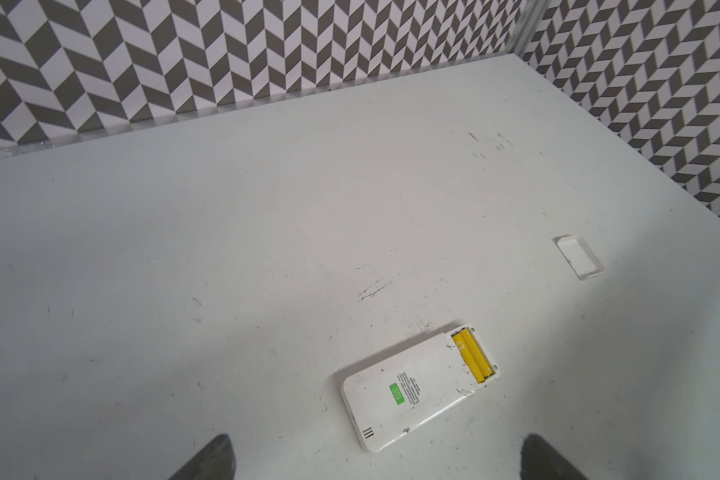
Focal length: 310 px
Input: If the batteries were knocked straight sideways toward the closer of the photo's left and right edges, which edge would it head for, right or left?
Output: right
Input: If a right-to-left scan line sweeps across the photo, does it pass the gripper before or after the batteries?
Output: after
